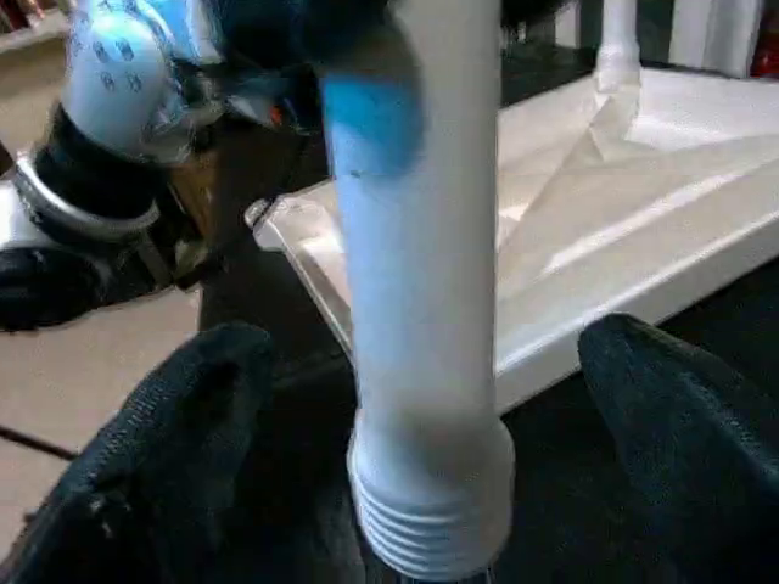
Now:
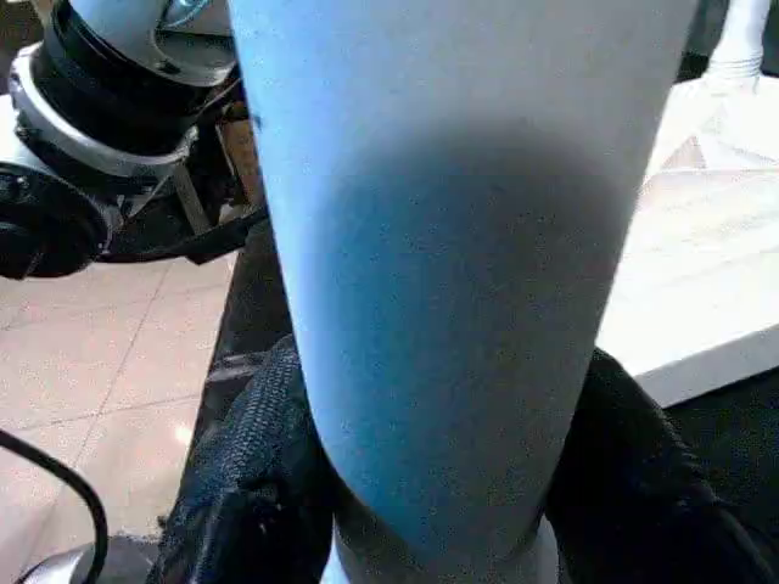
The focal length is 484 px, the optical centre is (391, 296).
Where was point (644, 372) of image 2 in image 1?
[551, 343]
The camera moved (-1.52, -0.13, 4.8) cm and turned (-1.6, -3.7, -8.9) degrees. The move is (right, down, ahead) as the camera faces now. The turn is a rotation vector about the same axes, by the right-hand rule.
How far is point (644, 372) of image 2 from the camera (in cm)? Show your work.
Same point in image 1: (551, 343)
Lens distortion: small
With the camera's turn undone = (551, 343) rotated by (1.6, 3.7, 8.9) degrees = (577, 357)
Parallax in x = 577 − 644 = -67 px
Pixels from centre = 577 − 391 = 186 px
Depth = (focal length × move right − pixels from centre × move ahead) / parallax = (484 × (-1.52) − 186 × 4.8) / (-67) = (-735.68 − 892.8) / (-67) = -1628.48 / (-67) = 24.3 cm
